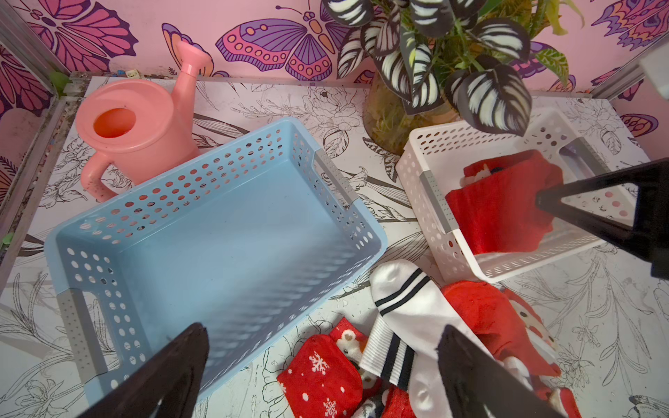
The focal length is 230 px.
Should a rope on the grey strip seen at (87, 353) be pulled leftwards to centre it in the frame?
no
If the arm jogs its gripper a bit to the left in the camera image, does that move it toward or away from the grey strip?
toward
